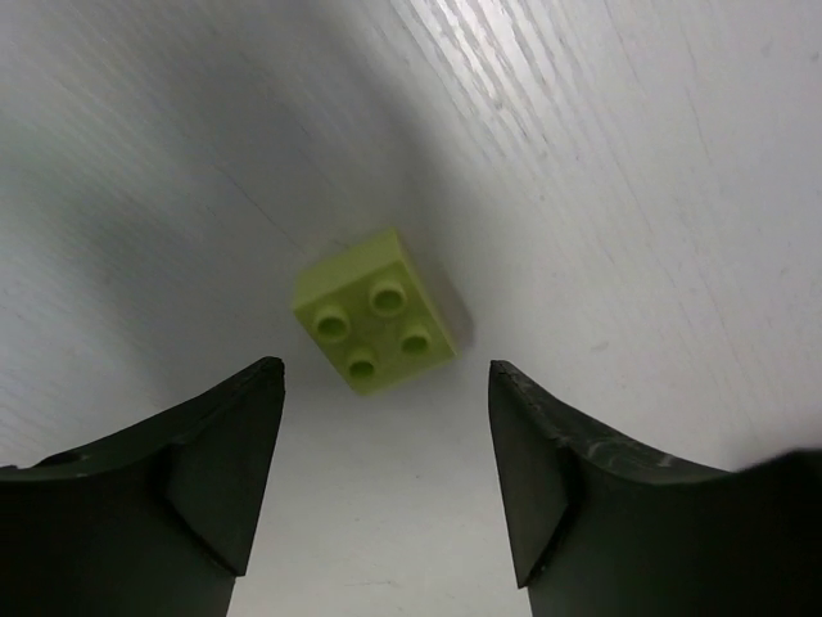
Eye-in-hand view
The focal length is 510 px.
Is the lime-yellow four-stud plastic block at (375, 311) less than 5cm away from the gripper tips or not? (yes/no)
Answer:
yes
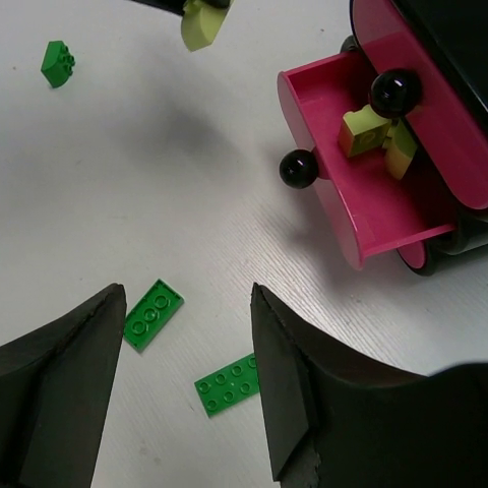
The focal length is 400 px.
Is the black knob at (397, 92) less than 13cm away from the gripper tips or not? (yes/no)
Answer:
no
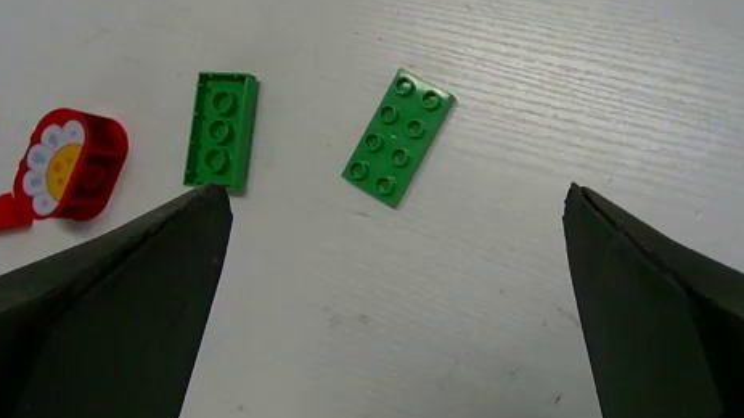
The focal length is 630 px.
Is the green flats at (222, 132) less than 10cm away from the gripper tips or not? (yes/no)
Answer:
no
